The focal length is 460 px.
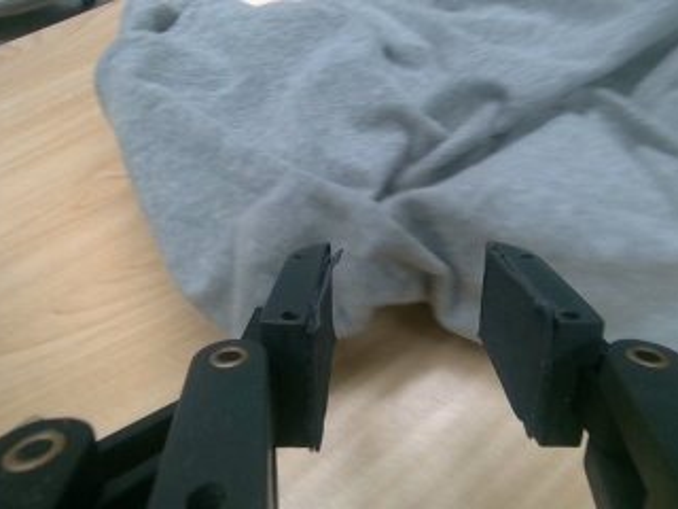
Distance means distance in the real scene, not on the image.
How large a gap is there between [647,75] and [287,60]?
0.517 ft

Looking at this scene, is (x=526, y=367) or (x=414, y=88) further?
(x=414, y=88)

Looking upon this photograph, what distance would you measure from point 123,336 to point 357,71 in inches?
5.40

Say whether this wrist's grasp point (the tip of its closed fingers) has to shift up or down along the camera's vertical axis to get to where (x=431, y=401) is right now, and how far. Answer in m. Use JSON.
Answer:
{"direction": "down", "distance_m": 0.041}

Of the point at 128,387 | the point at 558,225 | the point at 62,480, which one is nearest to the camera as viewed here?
the point at 62,480

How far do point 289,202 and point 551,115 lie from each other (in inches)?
4.88

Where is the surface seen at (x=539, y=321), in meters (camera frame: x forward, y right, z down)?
(0.075, 0.033, 0.011)

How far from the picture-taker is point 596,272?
125 millimetres

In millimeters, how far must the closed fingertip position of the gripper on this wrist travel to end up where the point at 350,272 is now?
20

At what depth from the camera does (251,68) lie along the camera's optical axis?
19.1cm

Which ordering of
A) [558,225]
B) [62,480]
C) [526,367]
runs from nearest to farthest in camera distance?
[62,480], [526,367], [558,225]

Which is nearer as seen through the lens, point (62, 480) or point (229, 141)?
point (62, 480)

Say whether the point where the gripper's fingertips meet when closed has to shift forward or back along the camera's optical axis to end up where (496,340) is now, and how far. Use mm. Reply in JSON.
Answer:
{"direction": "back", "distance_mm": 20}

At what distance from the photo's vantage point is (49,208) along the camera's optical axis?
22.3 centimetres

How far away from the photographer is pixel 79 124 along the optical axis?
0.259 m

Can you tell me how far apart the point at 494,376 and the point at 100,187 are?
0.648 feet

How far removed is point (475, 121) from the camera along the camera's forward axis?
0.186 m

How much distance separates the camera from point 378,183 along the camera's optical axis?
0.172m

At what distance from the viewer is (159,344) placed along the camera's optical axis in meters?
0.174

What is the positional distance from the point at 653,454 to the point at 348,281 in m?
0.087

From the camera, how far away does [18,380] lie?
173 mm

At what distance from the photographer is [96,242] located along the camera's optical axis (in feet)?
0.680

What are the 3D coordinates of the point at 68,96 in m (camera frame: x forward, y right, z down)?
(0.275, -0.158, -0.092)

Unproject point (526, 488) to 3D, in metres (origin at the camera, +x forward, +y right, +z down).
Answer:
(0.131, 0.055, 0.069)

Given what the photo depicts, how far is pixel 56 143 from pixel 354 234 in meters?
0.205

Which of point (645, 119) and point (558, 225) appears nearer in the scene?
point (558, 225)

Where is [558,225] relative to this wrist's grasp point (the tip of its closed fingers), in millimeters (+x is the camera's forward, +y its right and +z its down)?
(10, 45, -15)
